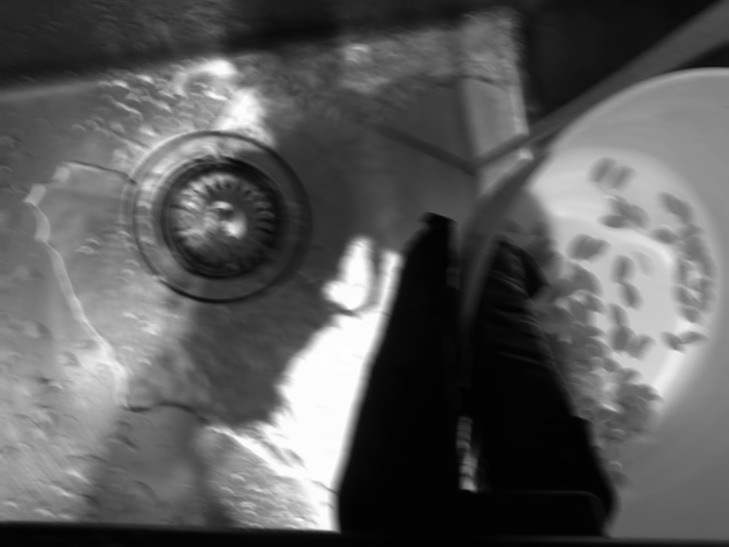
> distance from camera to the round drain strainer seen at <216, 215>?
It's 13.2 inches away.
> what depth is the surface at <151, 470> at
13.8 inches from the camera.
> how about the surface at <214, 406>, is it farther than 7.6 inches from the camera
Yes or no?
Yes.
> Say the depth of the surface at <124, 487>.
Roughly 13.8 inches from the viewpoint.
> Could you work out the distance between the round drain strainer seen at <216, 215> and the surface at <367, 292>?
Close to 4.5 inches.
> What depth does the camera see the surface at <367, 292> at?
Approximately 14.0 inches.
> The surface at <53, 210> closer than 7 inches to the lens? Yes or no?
No.
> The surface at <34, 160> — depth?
The camera is 12.4 inches from the surface at <34, 160>.
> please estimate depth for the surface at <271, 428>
That's 14.2 inches.
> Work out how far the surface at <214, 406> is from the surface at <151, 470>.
approx 2.4 inches
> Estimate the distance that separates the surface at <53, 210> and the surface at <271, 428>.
7.8 inches or so.
